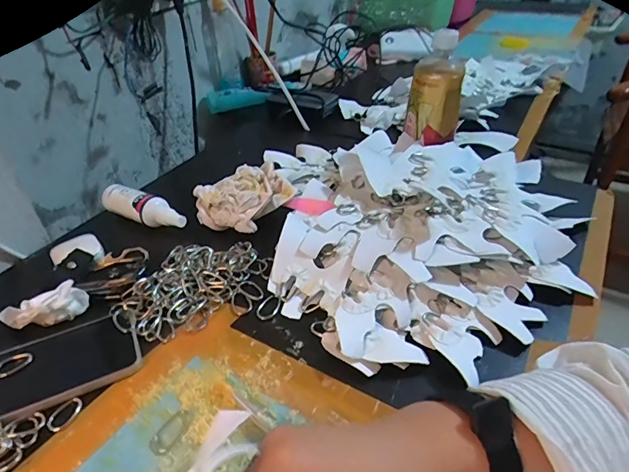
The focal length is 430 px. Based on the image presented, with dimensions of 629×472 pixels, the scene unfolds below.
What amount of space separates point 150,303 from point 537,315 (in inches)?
15.08

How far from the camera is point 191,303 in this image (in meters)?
0.445

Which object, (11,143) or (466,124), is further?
(466,124)

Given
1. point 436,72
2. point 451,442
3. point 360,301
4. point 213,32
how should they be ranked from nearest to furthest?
point 451,442 < point 360,301 < point 436,72 < point 213,32

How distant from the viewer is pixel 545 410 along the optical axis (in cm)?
25.8

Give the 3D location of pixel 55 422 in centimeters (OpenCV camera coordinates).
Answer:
(-21.3, 15.3, 35.3)

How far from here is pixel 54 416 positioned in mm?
357

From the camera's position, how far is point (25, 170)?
2.011 feet

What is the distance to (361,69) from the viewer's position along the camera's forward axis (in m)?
0.908

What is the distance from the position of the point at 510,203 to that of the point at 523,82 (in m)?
0.422

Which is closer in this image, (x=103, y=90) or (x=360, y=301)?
(x=360, y=301)

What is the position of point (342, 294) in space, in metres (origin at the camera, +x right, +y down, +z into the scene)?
(0.027, 0.057, 0.420)

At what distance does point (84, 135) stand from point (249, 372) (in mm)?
509

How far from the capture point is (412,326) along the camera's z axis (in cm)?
40.2

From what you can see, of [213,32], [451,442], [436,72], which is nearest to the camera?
[451,442]

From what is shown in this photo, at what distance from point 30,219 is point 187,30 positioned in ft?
1.431

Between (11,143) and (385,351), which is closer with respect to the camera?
(385,351)

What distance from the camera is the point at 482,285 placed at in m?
0.426

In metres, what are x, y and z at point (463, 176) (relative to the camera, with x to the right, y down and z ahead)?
(0.187, -0.075, 0.539)

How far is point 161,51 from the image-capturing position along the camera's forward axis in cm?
72.8

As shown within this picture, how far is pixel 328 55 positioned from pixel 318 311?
64.2cm

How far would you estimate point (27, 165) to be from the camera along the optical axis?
2.015 ft

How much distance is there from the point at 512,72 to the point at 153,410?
2.697 feet
